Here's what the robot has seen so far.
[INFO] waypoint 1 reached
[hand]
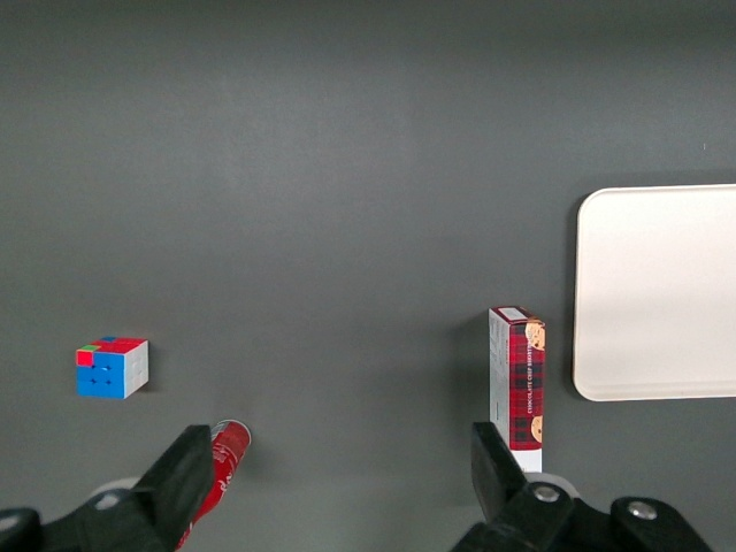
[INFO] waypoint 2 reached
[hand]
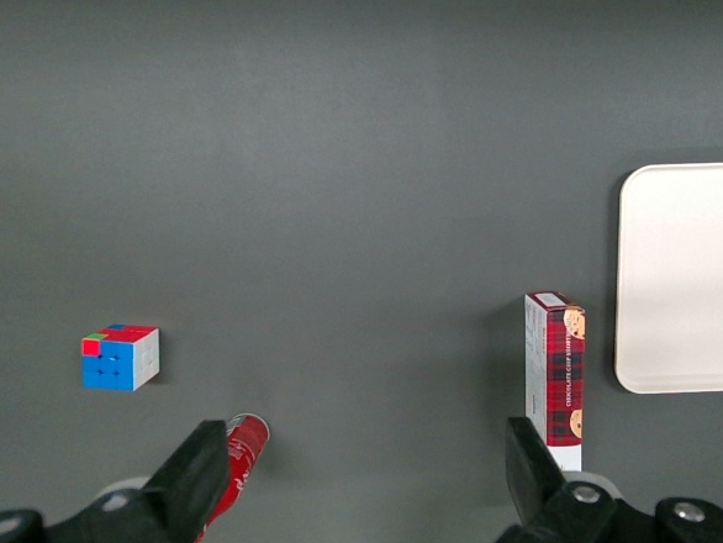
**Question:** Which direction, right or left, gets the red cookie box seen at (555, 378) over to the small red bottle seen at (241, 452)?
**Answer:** left

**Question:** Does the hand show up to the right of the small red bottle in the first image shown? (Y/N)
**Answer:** Y.

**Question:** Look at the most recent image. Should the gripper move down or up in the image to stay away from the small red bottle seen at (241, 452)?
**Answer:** up

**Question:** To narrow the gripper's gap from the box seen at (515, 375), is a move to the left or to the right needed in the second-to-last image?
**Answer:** right

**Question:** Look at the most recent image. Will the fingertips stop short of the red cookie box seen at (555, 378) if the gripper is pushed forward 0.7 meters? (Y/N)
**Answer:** N.

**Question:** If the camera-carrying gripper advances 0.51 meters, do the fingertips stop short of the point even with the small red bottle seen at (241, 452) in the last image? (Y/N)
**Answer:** N.

